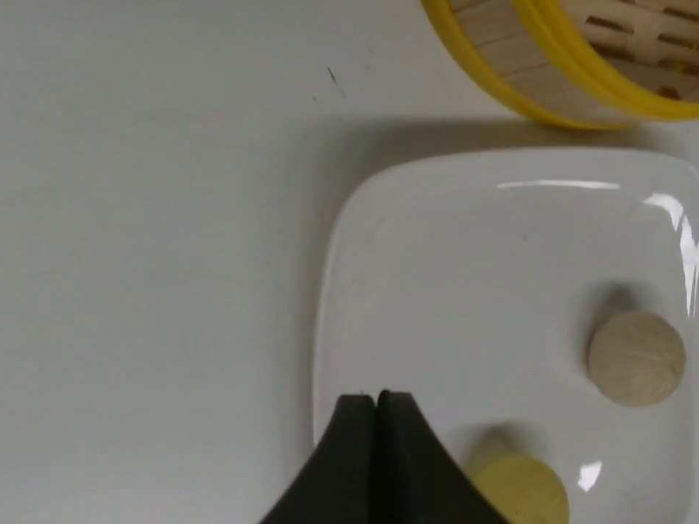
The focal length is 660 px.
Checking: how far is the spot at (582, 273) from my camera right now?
35.2 centimetres.

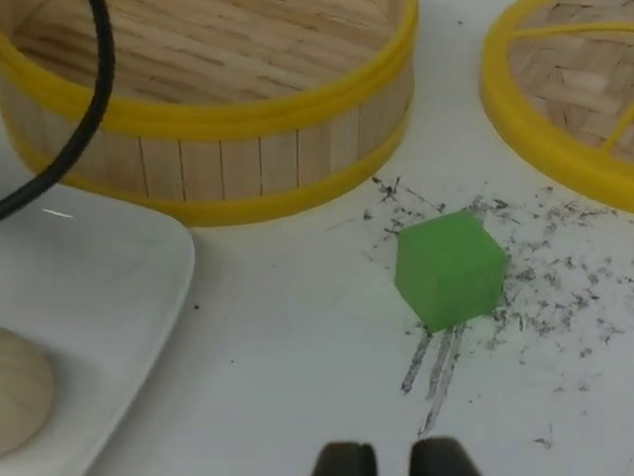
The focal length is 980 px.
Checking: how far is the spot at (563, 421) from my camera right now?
38.8 centimetres.

